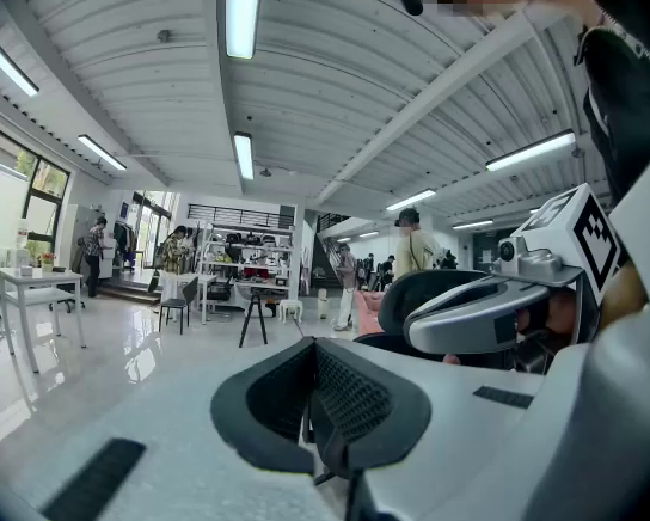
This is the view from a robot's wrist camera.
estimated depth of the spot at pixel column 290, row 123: 1.91 m
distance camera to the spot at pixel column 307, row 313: 4.11 m
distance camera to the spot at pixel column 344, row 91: 1.40 m
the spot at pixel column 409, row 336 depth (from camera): 0.13 m
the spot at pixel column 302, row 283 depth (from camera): 4.88 m
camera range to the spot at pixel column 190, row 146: 2.17 m
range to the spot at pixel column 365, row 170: 3.02 m
